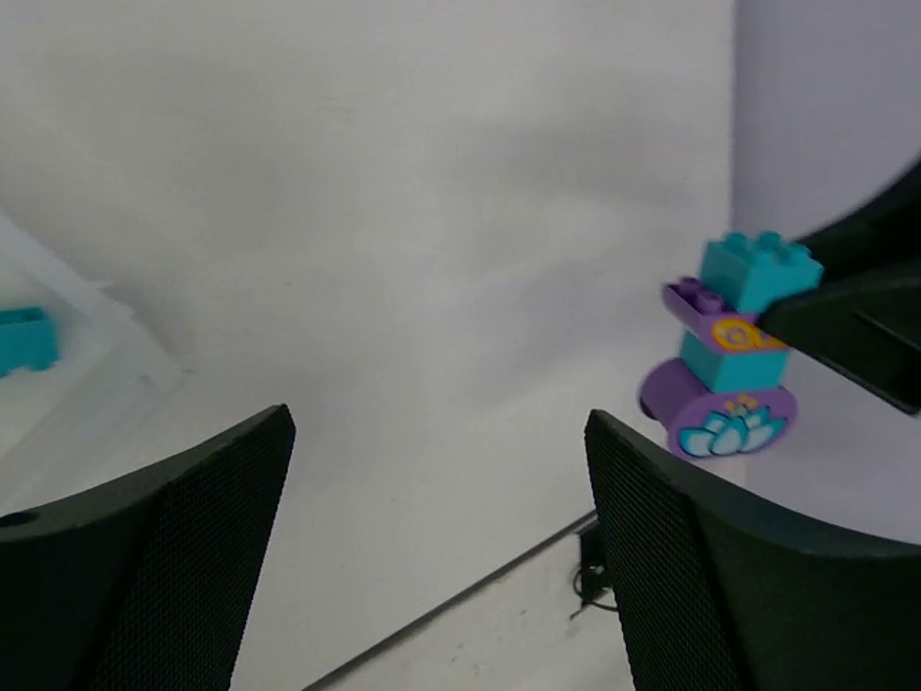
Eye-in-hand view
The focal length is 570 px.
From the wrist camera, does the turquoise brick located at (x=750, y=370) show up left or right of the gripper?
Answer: Right.
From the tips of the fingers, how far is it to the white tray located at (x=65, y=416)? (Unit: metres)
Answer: I estimate 0.232 m.
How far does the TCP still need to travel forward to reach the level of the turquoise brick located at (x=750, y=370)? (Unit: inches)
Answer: It's 2.3 in.
